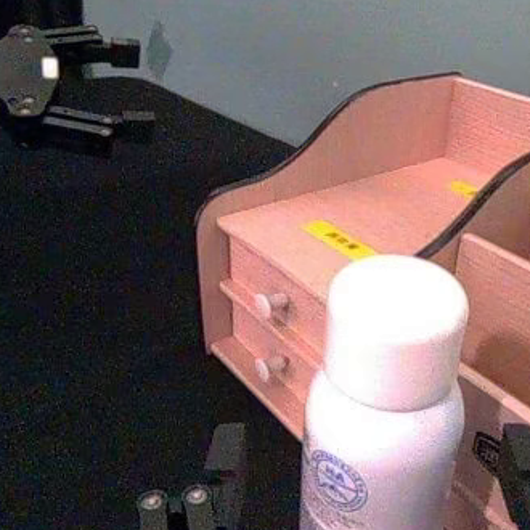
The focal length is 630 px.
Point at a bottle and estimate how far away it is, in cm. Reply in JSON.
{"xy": [381, 436], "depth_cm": 15.6}
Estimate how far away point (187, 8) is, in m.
0.757
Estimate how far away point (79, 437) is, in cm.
30.0
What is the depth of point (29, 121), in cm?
34.3
